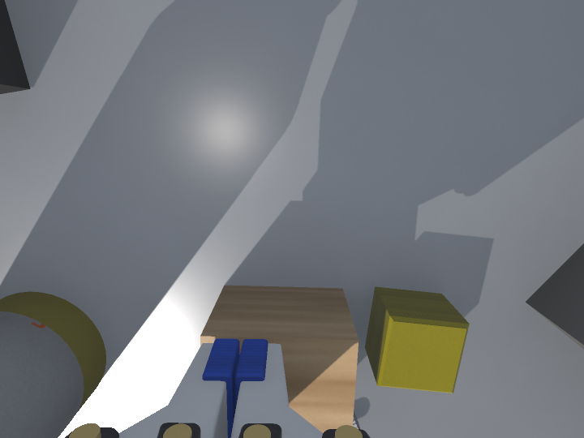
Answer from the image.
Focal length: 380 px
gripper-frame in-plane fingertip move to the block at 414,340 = 1.9 inches right, 0.2 inches up
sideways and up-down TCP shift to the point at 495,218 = 3.2 inches right, 1.4 inches up
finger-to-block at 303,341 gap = 0.7 inches
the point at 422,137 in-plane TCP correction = 2.1 inches right, 2.4 inches up
